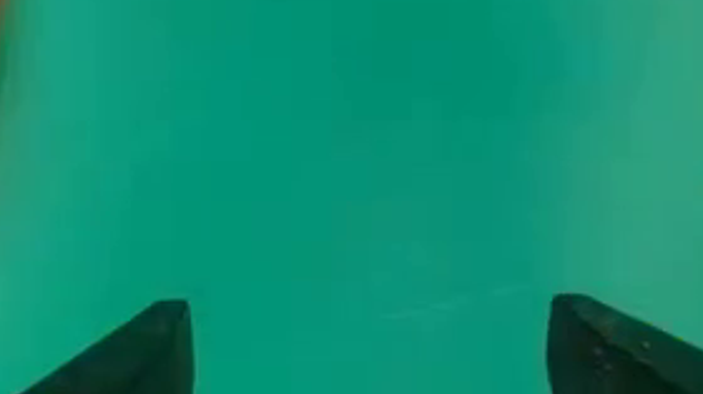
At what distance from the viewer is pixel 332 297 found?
9.27 inches

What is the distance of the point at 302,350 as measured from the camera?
242mm

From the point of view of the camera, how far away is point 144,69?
0.724 feet

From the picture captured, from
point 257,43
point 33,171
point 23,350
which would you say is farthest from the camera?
point 23,350

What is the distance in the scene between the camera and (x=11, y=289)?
248 millimetres

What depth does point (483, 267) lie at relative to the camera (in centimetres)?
22.7

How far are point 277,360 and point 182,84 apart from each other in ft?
0.285

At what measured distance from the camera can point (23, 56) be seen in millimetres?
223

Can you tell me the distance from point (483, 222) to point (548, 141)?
27mm

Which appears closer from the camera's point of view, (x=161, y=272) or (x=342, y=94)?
(x=342, y=94)

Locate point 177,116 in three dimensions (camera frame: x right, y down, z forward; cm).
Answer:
(-4.9, -2.2, 22.4)

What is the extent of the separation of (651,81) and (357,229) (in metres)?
0.084

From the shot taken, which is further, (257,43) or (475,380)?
(475,380)

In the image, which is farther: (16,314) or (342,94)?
(16,314)

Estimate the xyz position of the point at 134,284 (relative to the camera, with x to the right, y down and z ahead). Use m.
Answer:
(-0.066, 0.027, 0.242)

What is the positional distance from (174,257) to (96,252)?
0.025m

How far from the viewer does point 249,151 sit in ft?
0.735

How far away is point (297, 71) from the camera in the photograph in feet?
0.707

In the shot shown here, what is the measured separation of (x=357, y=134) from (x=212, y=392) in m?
0.095

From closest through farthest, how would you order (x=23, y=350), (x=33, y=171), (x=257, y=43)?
(x=257, y=43) → (x=33, y=171) → (x=23, y=350)

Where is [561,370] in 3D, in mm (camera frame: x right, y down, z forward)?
(26, 22, 104)

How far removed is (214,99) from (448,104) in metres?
0.062

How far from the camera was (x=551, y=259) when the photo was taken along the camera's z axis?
0.734ft
